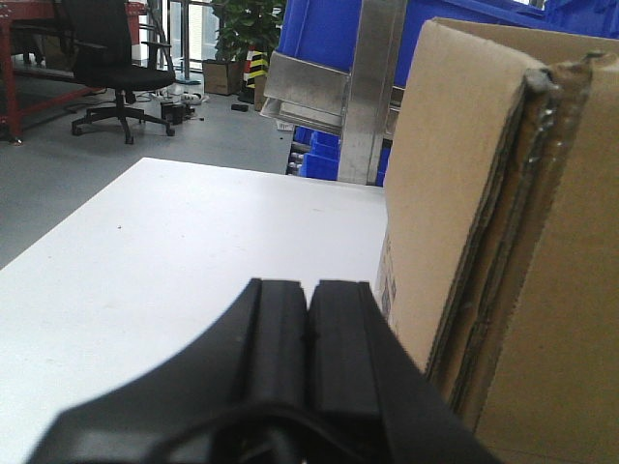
The camera's distance to the white tabletop @ [194, 251] comes out to 51 cm.
A string stretched from the white tabletop @ [194, 251] to the spot at [356, 264] would measure 18 cm.
The extra depth of the spot at [323, 52] over the spot at [356, 264] is 23 cm.
The depth at the spot at [162, 203] is 62 cm.
